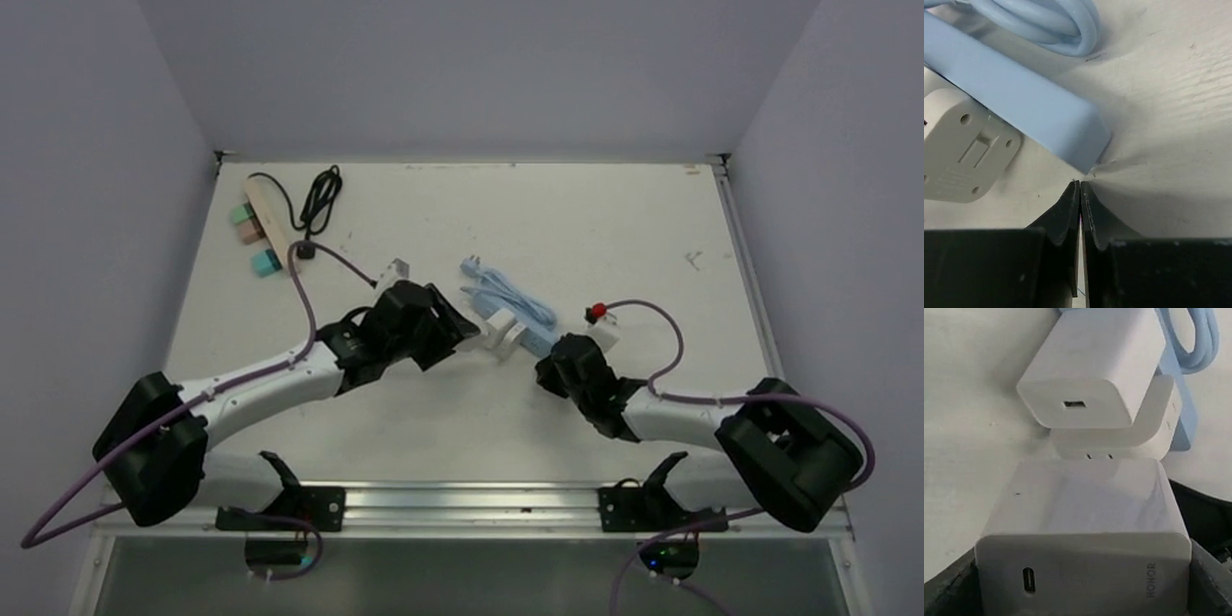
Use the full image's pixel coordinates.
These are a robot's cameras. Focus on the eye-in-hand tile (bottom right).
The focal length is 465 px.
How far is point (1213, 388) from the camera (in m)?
0.382
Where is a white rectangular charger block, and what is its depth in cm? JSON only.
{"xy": [1086, 525], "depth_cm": 11.7}
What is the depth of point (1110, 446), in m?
0.227
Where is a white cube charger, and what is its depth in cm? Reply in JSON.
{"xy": [1091, 371], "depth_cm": 19.8}
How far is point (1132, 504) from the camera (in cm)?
12.9
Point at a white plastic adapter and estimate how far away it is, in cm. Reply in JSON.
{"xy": [1138, 424], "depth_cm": 22.9}
